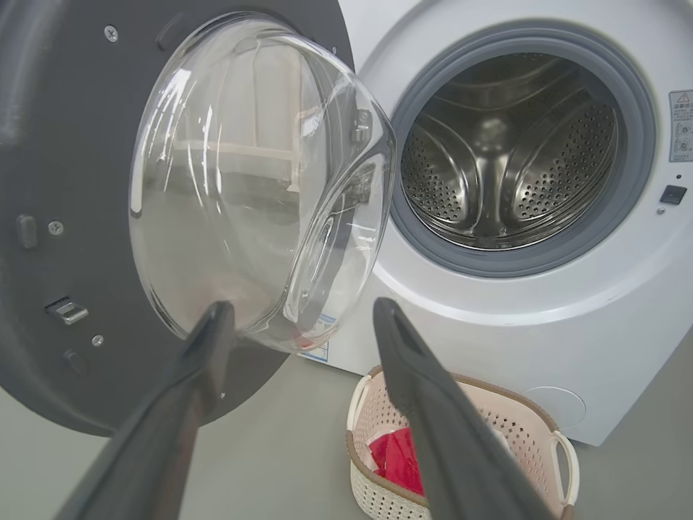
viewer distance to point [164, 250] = 8.8 inches.
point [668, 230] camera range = 19.4 inches.
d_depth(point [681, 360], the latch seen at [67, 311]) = 29.1 inches.
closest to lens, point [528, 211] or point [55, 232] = Point [55, 232].
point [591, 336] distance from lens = 22.2 inches.
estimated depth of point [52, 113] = 6.1 inches.
